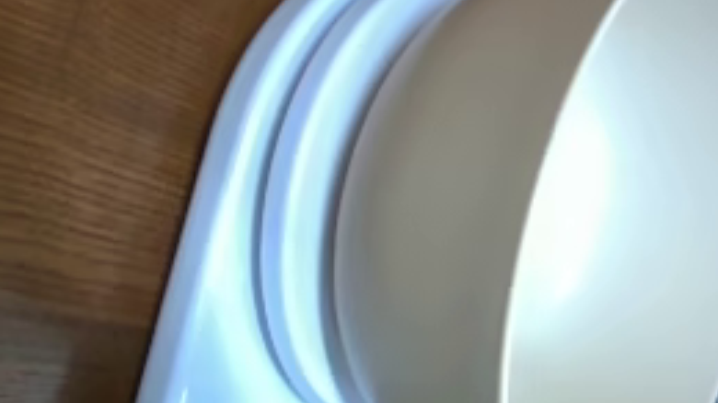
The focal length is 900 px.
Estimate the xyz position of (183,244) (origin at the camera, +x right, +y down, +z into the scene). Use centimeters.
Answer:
(-4.7, 1.1, 23.6)

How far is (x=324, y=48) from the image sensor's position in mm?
236

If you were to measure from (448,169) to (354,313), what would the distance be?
1.91 inches

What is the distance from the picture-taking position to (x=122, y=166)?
0.23 meters

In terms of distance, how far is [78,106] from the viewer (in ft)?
0.70

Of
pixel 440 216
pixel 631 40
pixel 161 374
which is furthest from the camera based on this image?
pixel 631 40

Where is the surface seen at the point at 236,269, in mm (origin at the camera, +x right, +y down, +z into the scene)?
(-33, 18, 235)

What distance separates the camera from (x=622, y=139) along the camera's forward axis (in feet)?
1.02

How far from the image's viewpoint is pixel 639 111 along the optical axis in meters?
0.30

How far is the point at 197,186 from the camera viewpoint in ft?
0.78

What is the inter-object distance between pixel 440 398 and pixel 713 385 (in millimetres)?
138

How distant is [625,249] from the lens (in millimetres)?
319

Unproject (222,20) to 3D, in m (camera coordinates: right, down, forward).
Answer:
(-0.038, -0.050, 0.247)

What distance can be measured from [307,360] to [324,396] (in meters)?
0.02

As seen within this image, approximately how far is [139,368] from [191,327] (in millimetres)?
28

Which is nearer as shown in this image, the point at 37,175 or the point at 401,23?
the point at 37,175

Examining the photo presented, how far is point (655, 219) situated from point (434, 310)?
0.14 m

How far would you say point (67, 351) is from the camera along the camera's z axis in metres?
0.22

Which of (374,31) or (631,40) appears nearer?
(374,31)

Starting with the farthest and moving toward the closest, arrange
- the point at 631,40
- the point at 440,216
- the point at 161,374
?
the point at 631,40 → the point at 161,374 → the point at 440,216

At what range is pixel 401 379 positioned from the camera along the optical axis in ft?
0.70
